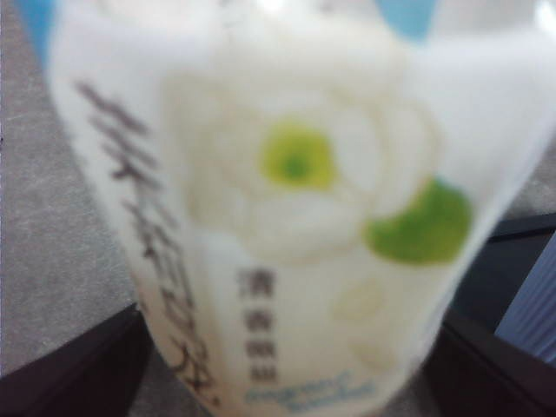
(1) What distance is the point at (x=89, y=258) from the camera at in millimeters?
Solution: 209 mm
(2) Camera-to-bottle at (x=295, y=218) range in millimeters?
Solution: 181 mm
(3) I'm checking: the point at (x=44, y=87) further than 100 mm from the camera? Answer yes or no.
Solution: yes
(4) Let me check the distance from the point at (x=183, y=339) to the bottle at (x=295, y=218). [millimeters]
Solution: 72 mm
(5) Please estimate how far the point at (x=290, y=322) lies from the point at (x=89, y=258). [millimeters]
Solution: 133 mm
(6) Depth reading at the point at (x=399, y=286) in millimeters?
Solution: 159 mm
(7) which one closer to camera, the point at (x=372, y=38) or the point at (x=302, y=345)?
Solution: the point at (x=302, y=345)
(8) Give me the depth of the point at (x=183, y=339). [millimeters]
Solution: 138 mm
